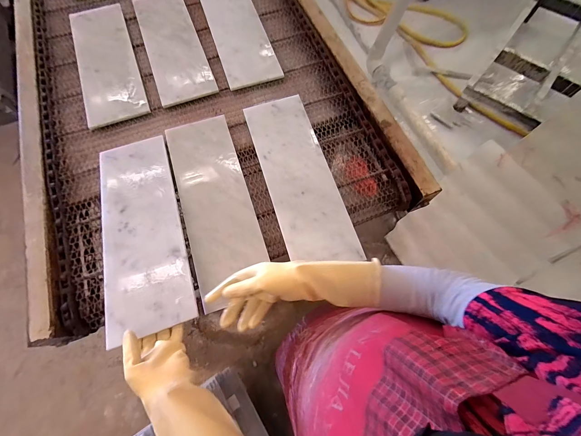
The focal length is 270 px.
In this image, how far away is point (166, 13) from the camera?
869 millimetres

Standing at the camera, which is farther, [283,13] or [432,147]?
[432,147]

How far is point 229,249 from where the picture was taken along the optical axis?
58.1 cm

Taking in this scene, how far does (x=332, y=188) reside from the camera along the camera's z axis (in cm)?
62.8

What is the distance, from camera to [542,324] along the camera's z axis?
0.223m

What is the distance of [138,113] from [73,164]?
0.207 meters

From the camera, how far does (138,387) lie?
0.373m

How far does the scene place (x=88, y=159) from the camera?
26.81 inches

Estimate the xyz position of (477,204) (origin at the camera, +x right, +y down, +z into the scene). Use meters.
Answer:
(0.957, -0.069, 1.360)

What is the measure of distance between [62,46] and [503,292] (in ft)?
4.145

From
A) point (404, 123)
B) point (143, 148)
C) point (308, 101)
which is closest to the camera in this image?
point (143, 148)

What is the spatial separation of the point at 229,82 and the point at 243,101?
0.236 ft

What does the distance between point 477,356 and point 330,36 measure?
0.935 meters

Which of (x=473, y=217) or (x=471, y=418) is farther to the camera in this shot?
(x=473, y=217)

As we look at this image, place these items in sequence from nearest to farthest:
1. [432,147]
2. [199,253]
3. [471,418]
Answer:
[471,418], [199,253], [432,147]

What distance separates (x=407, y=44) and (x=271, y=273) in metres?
2.721

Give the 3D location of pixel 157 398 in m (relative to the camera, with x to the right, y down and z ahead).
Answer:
(-0.180, 0.244, 0.359)

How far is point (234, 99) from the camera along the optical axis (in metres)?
0.755

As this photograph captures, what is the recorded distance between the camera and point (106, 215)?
0.581m

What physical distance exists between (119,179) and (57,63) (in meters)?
0.521

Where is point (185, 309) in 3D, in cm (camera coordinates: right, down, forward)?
(-18.9, 16.3, 47.5)

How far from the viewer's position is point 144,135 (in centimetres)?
71.1

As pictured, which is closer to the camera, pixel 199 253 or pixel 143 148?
pixel 199 253
